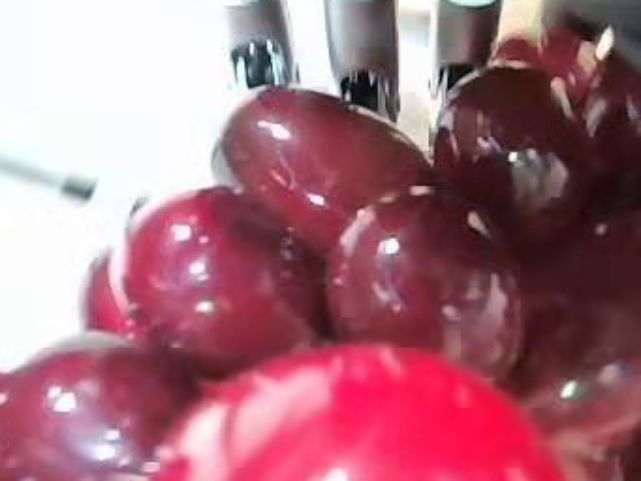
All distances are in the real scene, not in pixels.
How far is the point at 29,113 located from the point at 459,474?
0.132m

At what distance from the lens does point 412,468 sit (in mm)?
62

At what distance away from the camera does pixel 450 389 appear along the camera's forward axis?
6.7 centimetres

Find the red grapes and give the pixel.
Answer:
[420, 290]

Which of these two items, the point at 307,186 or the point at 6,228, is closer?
the point at 307,186

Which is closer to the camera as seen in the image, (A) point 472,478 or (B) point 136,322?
(A) point 472,478

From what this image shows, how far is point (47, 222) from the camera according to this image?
0.465ft

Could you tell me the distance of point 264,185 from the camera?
9.2 centimetres

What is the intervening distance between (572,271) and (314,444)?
0.043 m

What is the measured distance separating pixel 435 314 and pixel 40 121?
116 mm

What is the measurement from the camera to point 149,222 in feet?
0.291

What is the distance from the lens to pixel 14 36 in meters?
0.156

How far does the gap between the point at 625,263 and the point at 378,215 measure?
34 millimetres

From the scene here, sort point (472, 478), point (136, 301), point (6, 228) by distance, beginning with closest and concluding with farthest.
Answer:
point (472, 478)
point (136, 301)
point (6, 228)

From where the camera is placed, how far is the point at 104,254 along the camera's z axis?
0.104 meters

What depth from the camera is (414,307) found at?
0.235 ft

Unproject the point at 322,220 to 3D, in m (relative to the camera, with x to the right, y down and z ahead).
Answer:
(0.000, -0.003, 0.087)

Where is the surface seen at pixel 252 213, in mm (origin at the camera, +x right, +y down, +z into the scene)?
(-9, -4, 87)
